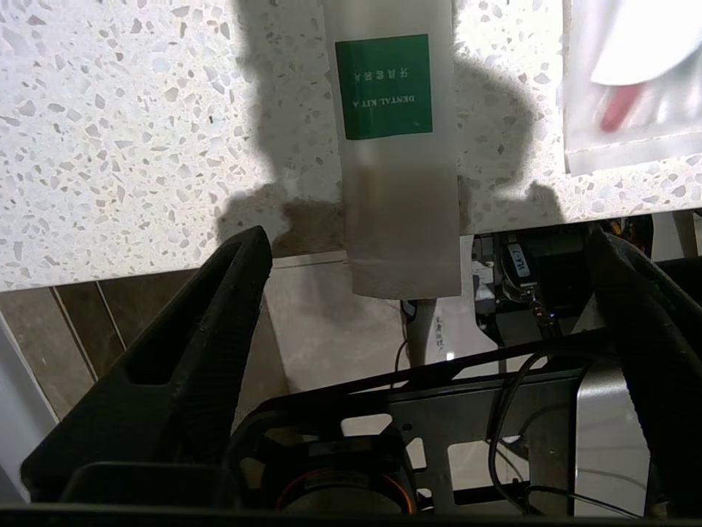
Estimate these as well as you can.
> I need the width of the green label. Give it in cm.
About 2.7 centimetres.
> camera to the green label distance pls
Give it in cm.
About 14.1 centimetres.
